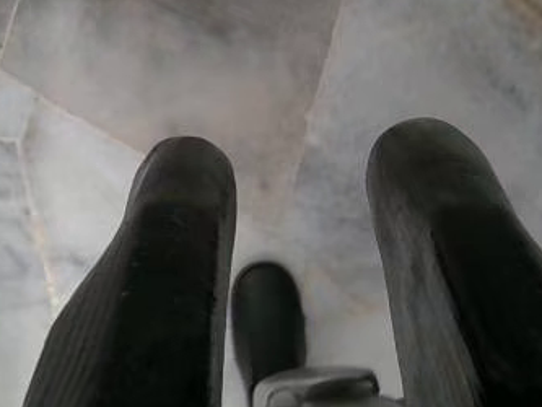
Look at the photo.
Q: Tell me the distance from the camera to the point at (x=75, y=56).
A: 24.5 in.
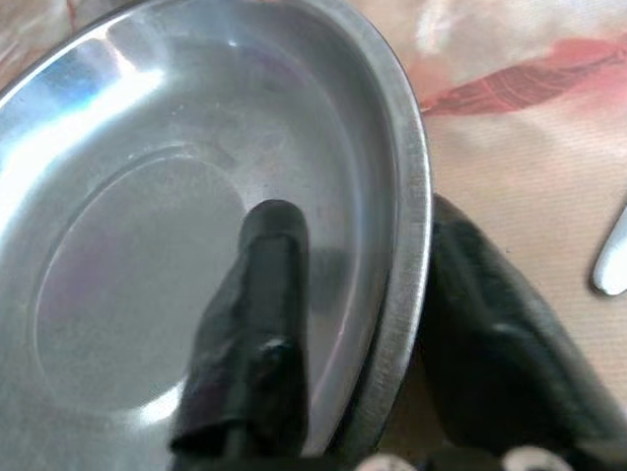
Q: Tell me the distance from the camera to the point at (x=89, y=174).
A: 6.4 in.
